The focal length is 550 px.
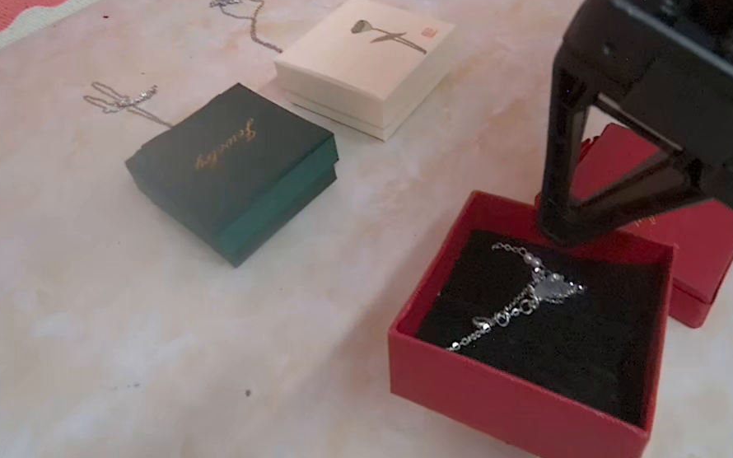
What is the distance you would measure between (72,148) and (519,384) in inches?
13.66

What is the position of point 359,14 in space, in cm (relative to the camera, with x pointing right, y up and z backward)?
(-0.4, 14.1, -38.5)

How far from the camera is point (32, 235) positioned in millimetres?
339

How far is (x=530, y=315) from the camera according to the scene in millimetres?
184

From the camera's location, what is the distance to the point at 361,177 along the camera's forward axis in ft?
1.101

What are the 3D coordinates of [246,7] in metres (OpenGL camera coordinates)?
(-0.103, 0.181, -0.485)

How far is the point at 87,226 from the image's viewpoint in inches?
13.30

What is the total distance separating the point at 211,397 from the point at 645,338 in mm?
185

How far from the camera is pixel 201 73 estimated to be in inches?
16.85

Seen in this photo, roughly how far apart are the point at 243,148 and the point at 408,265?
0.358ft

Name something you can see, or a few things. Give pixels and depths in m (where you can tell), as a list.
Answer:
- marbled worktop (45, 377): 0.276 m
- open red jewelry box (508, 419)

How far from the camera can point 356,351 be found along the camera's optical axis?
0.863 feet

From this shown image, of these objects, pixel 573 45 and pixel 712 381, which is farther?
pixel 712 381

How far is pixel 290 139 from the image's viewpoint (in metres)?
0.309

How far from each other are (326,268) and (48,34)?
1.215 feet

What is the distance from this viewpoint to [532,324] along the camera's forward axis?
7.13 inches

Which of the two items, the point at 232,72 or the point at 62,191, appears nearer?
the point at 62,191

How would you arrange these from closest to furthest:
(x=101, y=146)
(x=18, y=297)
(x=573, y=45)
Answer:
(x=573, y=45), (x=18, y=297), (x=101, y=146)
